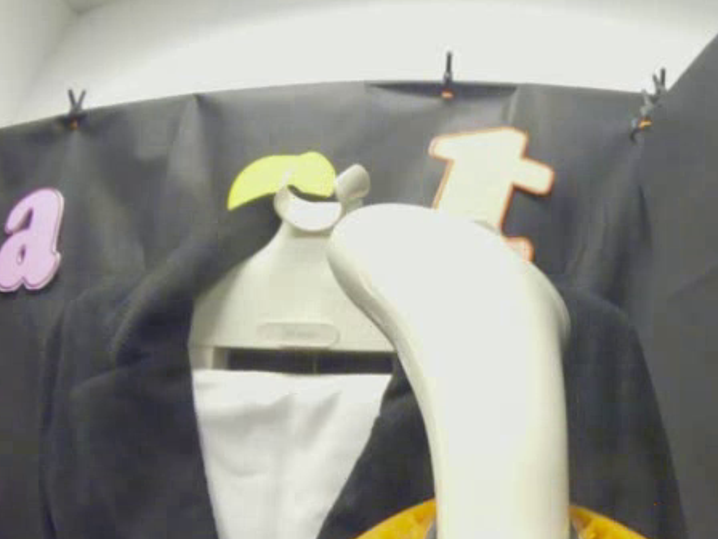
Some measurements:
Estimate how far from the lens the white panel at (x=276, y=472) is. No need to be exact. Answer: Approximately 246 millimeters.
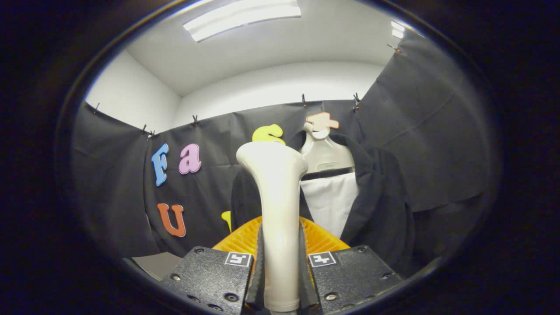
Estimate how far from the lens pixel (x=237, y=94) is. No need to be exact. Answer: Approximately 1169 millimeters.
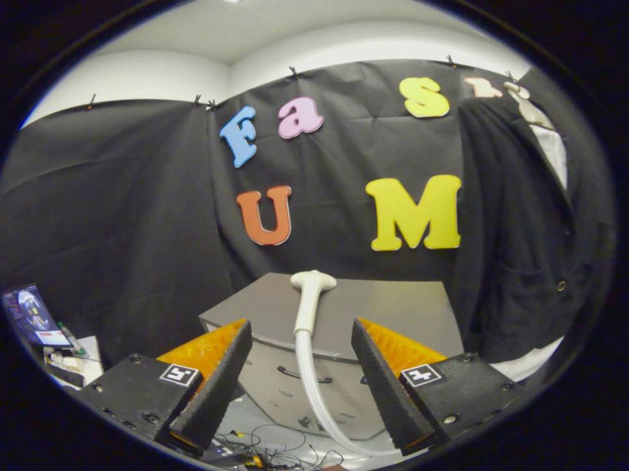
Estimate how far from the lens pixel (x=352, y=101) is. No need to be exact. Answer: Approximately 683 millimeters.
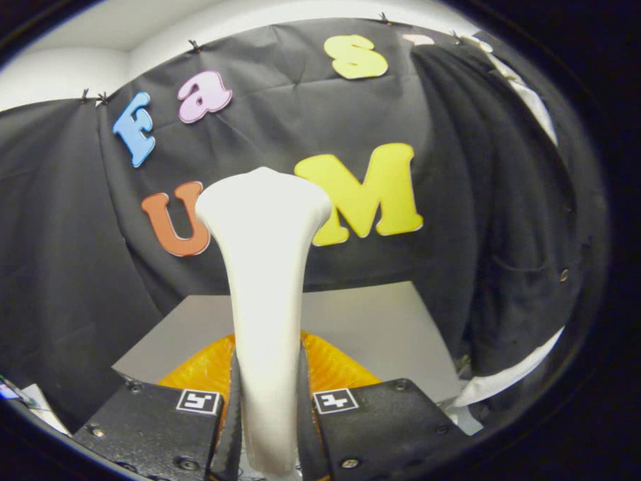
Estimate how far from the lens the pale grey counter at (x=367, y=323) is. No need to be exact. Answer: Approximately 350 millimeters.
